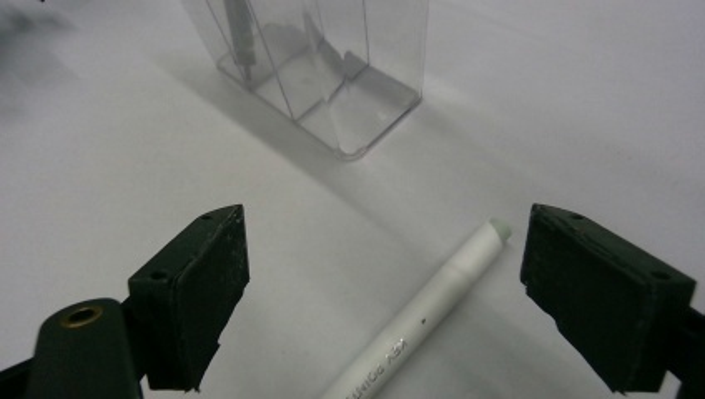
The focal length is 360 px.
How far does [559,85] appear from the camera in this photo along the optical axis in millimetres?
189

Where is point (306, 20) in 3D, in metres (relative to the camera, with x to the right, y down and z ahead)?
(-0.014, -0.057, 0.115)

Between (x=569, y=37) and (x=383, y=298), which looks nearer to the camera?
(x=383, y=298)

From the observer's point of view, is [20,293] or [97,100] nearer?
[20,293]

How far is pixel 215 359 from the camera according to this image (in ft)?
0.461

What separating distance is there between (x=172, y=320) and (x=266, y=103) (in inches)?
6.40

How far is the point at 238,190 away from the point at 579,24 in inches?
8.51

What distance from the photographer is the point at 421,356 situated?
0.132m

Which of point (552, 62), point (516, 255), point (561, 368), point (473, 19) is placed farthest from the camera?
point (473, 19)

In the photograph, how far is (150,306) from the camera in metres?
0.063

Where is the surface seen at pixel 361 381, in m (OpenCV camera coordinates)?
(0.004, 0.066, 0.129)

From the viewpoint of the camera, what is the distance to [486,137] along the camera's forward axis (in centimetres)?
17.9

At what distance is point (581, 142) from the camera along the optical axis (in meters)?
0.170

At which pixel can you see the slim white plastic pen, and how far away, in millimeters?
(421, 320), 135 millimeters

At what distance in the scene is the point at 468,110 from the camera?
0.189 m

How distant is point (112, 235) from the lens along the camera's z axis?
0.175m

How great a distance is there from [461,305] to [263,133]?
5.18 inches
